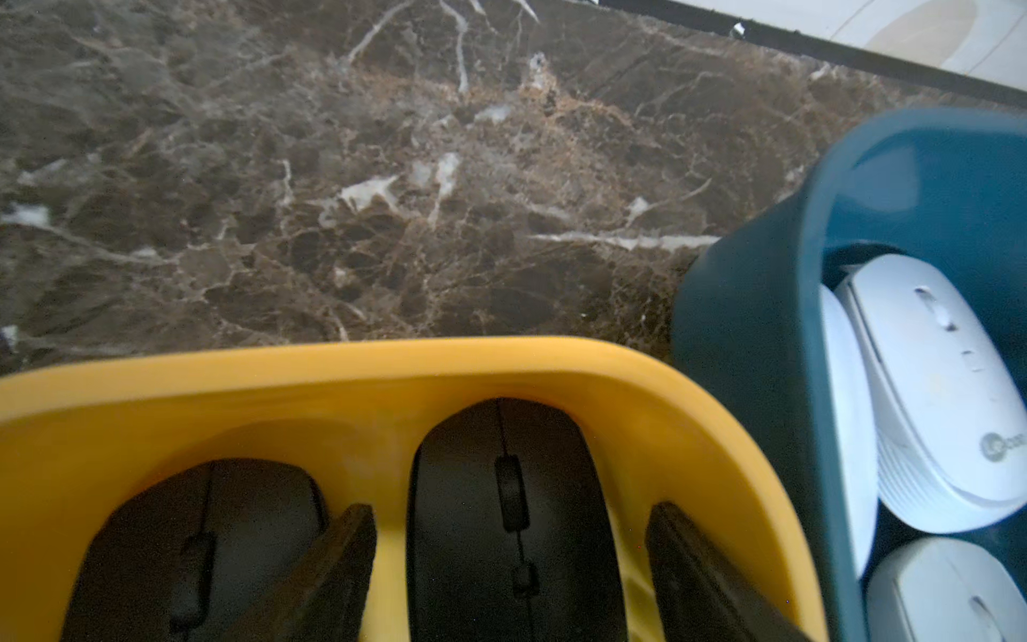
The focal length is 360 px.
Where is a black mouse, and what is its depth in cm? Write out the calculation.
Location: (511, 556)
Edges: (408, 520), (608, 520)
Apparent span = 608 - 408 = 200 px
True span ~ 5.2 cm
Distance from the camera = focal length * true span / apparent span = 360 * 5.2 / 200 = 9.4 cm
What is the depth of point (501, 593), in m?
0.09
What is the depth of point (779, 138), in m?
0.16
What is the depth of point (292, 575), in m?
0.07
